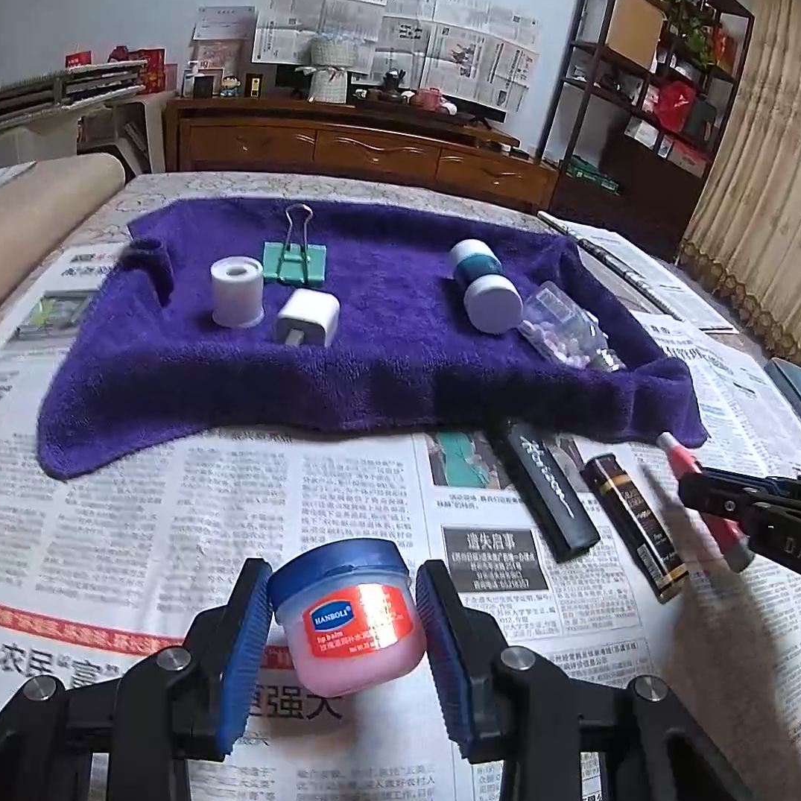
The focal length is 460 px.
Moving the purple towel at <150, 373> away from the photo's centre by pulling: which side is the puller on, left or right?
a. right
b. left
b
Pulled directly away from the camera, would the green binder clip lead the way ahead of the blue lid?
a. no
b. yes
b
Reading the photo as a north-up map, which of the lip balm jar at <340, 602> or the green binder clip would you reach first when walking in from its northern edge?
a. the lip balm jar
b. the green binder clip
b
